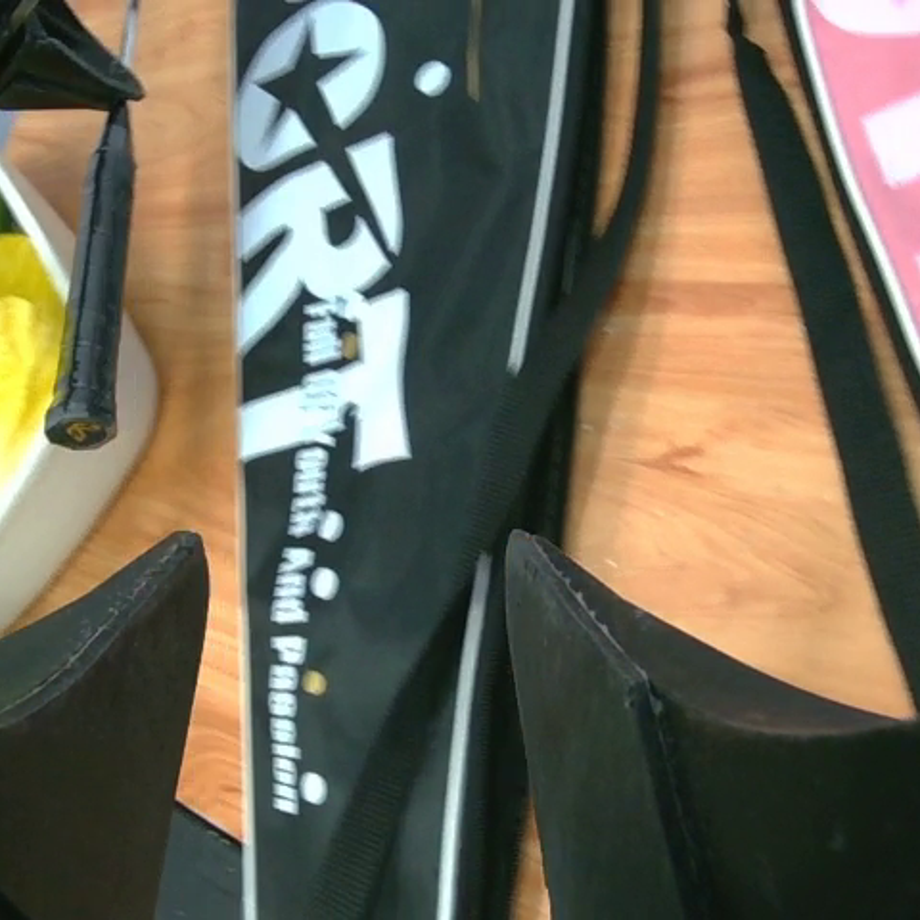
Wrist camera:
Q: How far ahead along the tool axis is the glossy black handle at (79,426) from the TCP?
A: 14 centimetres
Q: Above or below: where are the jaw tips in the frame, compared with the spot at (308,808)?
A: above
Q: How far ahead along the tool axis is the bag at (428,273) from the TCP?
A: 21 centimetres
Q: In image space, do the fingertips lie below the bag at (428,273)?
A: yes
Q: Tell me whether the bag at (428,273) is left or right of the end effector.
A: right
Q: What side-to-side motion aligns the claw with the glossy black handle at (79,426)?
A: left: 11 centimetres
